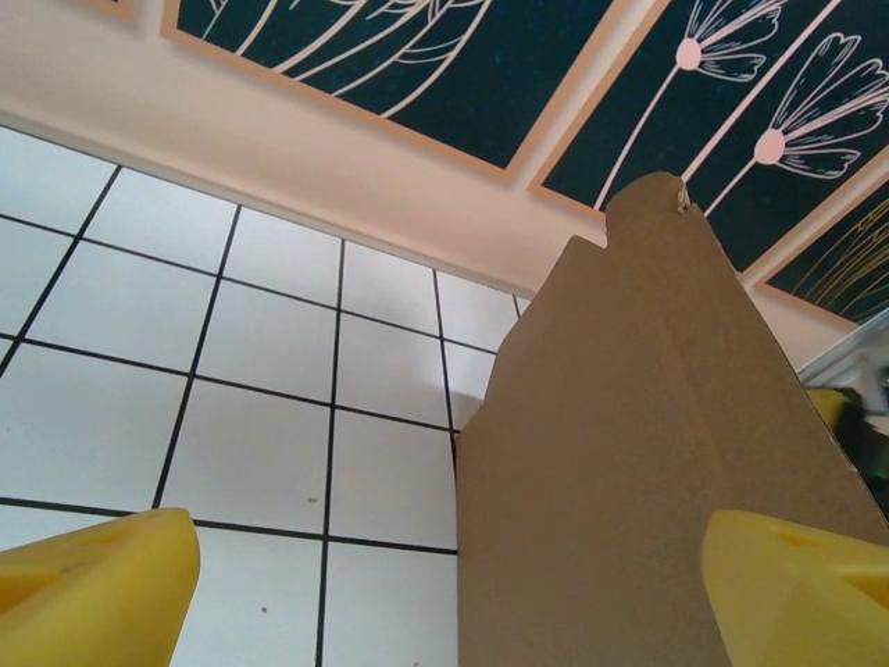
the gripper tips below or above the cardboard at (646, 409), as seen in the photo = below
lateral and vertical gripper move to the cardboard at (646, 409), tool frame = right: 0.090 m / down: 0.066 m
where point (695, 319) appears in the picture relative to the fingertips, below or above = above
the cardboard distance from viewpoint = 0.246 m
